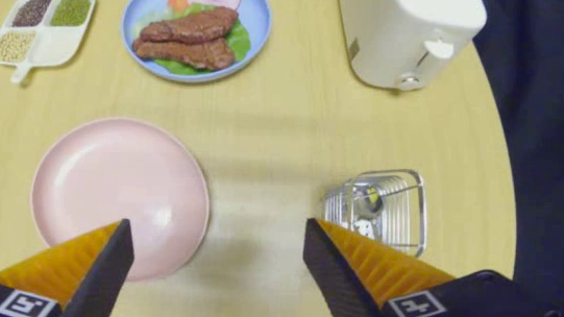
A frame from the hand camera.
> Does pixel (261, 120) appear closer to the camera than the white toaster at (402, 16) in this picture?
no
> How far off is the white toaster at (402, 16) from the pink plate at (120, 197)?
37.8 cm
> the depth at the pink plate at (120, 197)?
34.3 cm
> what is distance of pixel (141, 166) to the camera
35.7 cm
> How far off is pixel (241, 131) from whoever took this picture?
39.7 cm
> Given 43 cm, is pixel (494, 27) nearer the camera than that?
no
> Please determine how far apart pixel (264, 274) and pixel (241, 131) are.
19.3 cm
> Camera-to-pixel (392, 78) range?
41.1 cm
